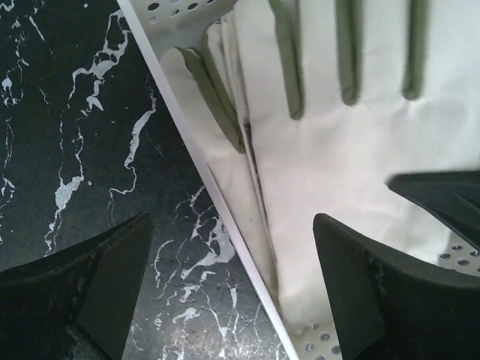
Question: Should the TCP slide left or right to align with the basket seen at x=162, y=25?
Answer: left

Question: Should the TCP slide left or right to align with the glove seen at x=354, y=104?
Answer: right

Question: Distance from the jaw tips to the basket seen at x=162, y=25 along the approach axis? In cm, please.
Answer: about 15.6 centimeters

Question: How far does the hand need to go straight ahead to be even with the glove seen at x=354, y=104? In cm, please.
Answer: about 7.6 centimeters

